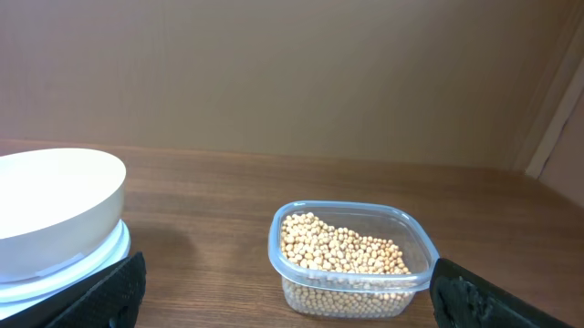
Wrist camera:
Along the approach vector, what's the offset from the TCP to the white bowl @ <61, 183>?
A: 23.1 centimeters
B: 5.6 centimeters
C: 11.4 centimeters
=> A
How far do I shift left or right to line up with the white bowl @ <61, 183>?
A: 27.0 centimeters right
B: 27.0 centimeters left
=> B
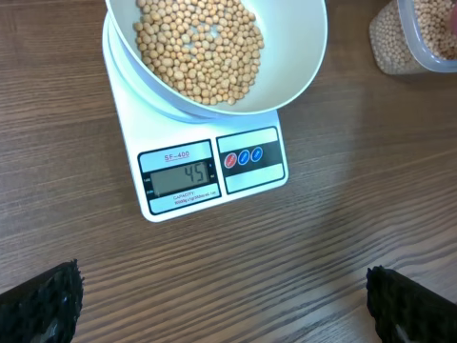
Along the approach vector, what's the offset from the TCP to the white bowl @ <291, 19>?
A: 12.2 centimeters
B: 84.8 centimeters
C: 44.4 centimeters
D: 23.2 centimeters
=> D
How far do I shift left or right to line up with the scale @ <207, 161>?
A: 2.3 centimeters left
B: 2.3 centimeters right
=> A
